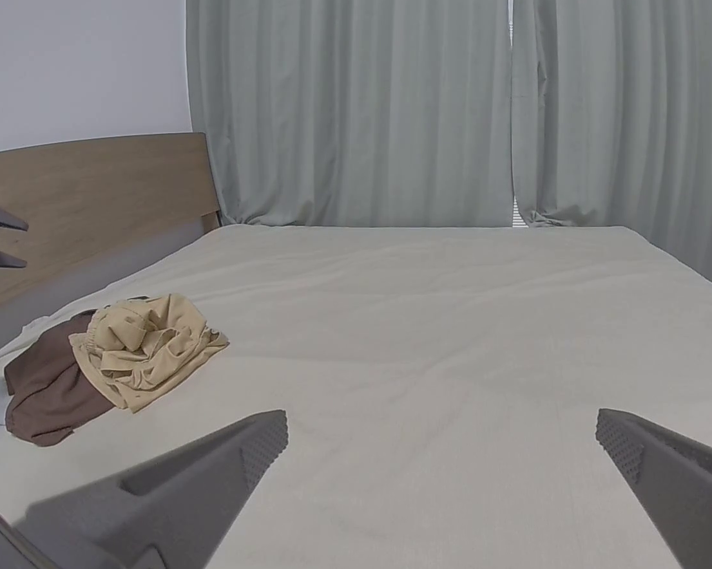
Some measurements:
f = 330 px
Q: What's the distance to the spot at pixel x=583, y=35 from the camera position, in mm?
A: 869
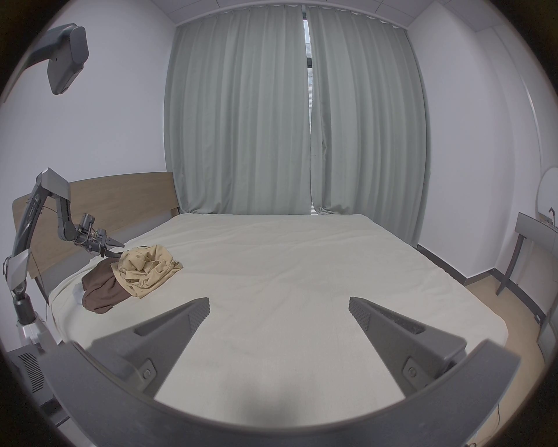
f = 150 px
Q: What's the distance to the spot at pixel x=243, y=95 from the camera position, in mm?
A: 1116
